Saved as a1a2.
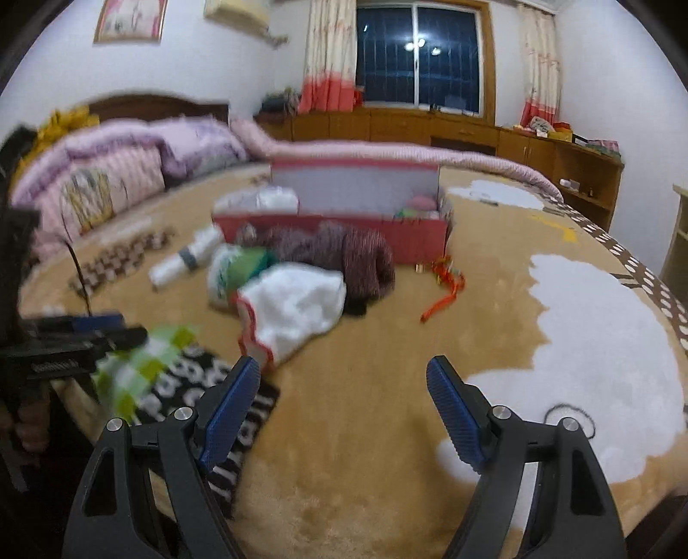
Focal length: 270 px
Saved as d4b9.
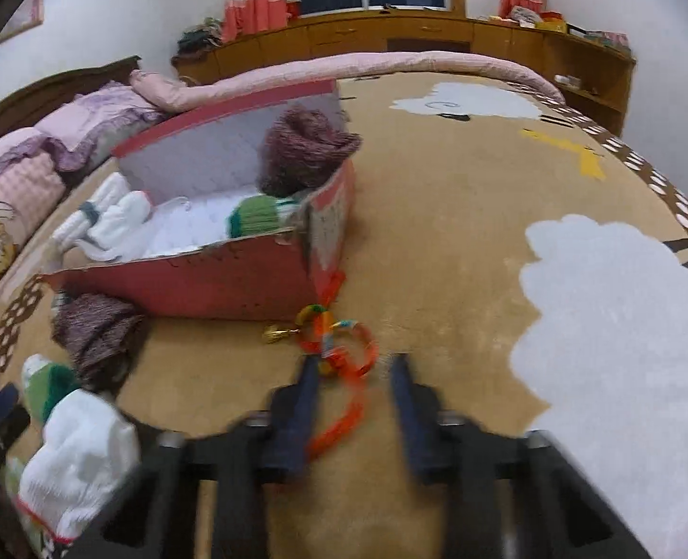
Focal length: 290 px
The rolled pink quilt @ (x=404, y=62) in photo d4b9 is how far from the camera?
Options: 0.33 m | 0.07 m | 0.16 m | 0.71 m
0.71 m
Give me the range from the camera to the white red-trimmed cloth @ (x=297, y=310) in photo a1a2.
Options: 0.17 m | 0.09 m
0.17 m
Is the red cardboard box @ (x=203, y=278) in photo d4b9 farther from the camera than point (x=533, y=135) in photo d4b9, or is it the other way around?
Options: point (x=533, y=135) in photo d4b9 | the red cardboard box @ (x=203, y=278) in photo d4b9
point (x=533, y=135) in photo d4b9
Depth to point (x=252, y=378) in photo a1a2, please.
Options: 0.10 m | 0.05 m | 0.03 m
0.10 m
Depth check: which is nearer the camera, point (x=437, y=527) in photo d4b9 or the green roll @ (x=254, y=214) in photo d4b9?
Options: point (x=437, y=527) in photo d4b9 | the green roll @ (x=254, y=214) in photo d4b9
point (x=437, y=527) in photo d4b9
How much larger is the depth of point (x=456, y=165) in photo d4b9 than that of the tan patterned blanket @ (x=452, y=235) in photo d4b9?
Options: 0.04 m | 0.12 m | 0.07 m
0.07 m
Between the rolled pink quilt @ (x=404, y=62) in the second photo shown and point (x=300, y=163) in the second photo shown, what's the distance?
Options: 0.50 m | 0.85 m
0.85 m
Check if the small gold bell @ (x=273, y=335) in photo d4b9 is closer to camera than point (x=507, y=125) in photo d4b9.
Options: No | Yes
Yes
